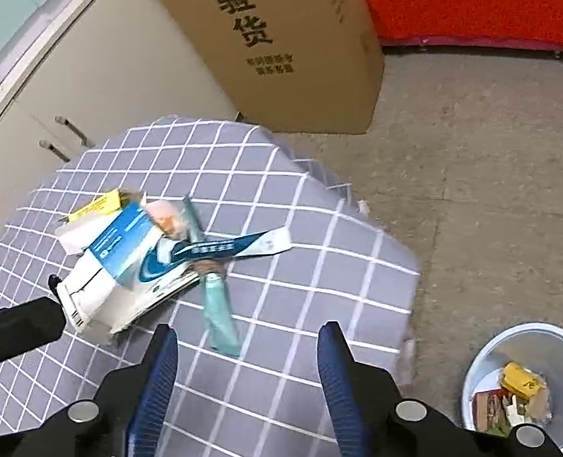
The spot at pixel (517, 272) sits 34.7 inches from the camera.
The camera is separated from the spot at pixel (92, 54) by 33.7 inches.
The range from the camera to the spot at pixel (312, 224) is 12.8 inches.
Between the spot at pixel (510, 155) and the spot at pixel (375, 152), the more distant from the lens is the spot at pixel (375, 152).
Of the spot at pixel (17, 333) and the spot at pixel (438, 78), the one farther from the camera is the spot at pixel (438, 78).
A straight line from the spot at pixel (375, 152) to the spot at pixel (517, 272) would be 21.7 inches long.
